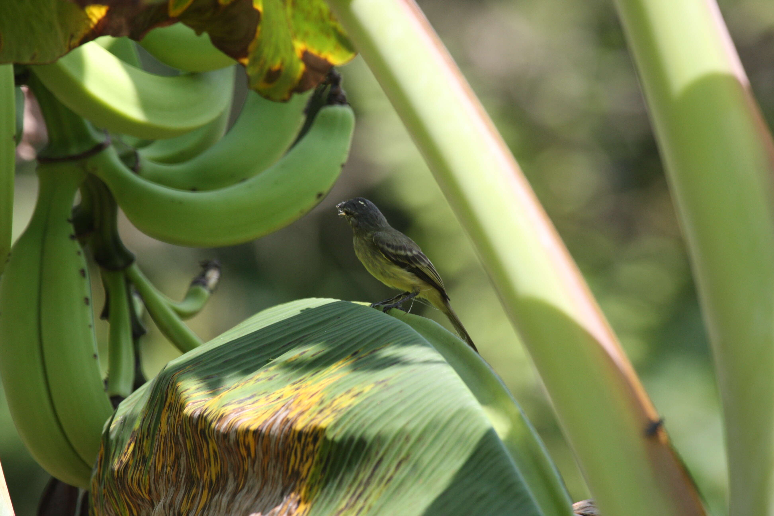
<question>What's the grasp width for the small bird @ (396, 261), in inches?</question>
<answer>Maybe 1.9 in.</answer>
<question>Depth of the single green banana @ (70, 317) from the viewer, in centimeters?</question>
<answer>About 56.4 cm.</answer>
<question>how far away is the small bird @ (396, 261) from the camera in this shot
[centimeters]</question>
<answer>Its depth is about 65.3 cm.</answer>
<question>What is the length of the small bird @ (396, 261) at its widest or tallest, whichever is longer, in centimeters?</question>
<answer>12.6 cm or so.</answer>
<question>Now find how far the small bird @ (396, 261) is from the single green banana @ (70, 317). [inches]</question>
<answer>About 7.8 in apart.</answer>
